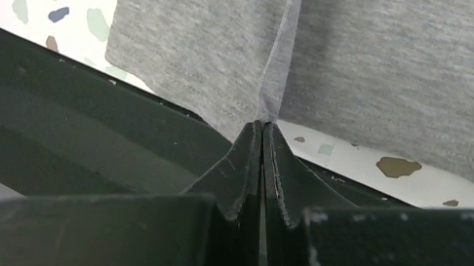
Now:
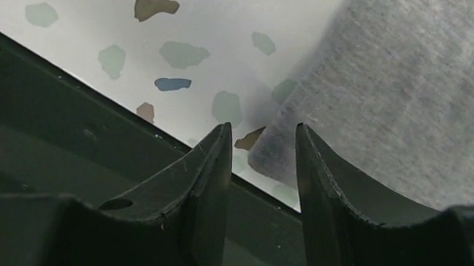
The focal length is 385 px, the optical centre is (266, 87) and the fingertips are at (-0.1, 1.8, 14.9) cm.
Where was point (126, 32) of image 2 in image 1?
out of view
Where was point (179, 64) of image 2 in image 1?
out of view
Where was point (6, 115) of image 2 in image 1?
out of view
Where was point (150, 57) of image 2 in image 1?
out of view
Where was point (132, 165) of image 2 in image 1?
[51, 89]
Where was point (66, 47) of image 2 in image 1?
out of view
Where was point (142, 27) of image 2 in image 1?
out of view
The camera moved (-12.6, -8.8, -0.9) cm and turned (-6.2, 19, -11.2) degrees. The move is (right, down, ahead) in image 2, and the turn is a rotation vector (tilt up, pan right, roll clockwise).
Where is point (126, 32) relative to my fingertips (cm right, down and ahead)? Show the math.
In image 1: out of view, so can't triangulate
Estimated depth ~ 16.2 cm
Right of the camera = (x - centre x) * depth / focal length = (126 - 266) * 16.2 / 385 = -5.9 cm
Down from the camera = (y - centre y) * depth / focal length = (32 - 87) * 16.2 / 385 = -2.3 cm
From the fingertips = (right, down, depth) - fingertips = (-5.9, -2.3, 16.2) - (-0.1, 1.8, 14.9) = (-5.8, -4.1, 1.3) cm
Between the fingers? no
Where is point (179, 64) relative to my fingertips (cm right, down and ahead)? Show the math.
In image 1: out of view, so can't triangulate
Estimated depth ~ 16.6 cm
Right of the camera = (x - centre x) * depth / focal length = (179 - 266) * 16.6 / 385 = -3.8 cm
Down from the camera = (y - centre y) * depth / focal length = (64 - 87) * 16.6 / 385 = -1.0 cm
From the fingertips = (right, down, depth) - fingertips = (-3.8, -1.0, 16.6) - (-0.1, 1.8, 14.9) = (-3.7, -2.8, 1.7) cm
Between the fingers? no
